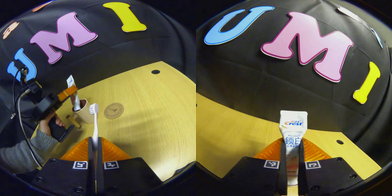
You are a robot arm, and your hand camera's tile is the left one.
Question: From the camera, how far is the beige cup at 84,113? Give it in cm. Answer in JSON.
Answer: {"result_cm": 30.5}

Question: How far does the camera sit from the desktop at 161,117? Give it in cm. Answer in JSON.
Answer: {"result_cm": 22.0}

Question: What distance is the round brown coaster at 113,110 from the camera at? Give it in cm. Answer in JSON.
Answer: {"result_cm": 35.1}

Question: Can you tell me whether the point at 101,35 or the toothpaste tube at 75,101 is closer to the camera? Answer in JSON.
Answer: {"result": "toothpaste tube at 75,101"}

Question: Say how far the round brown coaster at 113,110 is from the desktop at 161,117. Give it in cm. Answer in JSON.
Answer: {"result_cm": 19.2}

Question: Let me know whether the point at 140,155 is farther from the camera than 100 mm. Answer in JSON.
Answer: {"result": true}

